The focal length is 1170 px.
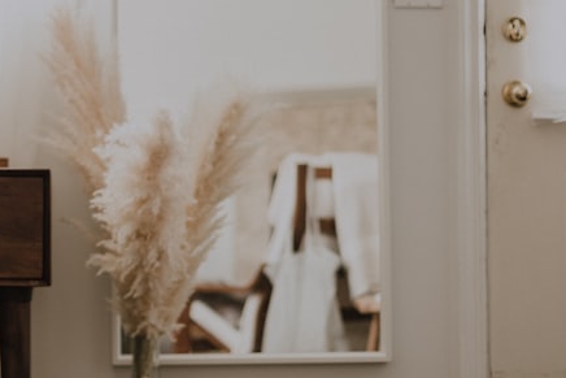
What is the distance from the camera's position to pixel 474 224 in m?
2.73

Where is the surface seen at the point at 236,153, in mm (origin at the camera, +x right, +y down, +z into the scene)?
(-98, -74, 2492)

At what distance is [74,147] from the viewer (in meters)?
2.46

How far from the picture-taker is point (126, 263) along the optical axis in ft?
7.72

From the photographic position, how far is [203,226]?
2.50 metres

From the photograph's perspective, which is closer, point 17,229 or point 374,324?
point 17,229

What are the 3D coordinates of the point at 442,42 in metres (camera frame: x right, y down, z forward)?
(0.36, -0.34, 2.76)

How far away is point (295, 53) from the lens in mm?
2706

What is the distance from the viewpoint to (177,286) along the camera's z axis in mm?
2435

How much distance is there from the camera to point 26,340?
2285 millimetres

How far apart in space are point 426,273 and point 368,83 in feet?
1.50

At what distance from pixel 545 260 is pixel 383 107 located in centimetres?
51

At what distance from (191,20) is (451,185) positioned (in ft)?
2.32

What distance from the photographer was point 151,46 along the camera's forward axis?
266 centimetres

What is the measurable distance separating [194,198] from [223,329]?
0.36 meters

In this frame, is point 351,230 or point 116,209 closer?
point 116,209

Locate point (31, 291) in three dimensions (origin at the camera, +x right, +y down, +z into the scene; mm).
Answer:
(-528, 217, 2435)

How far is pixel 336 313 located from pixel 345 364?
12 cm

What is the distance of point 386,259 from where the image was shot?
2.72 meters

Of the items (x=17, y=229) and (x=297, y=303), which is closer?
(x=17, y=229)

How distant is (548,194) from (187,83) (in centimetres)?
86
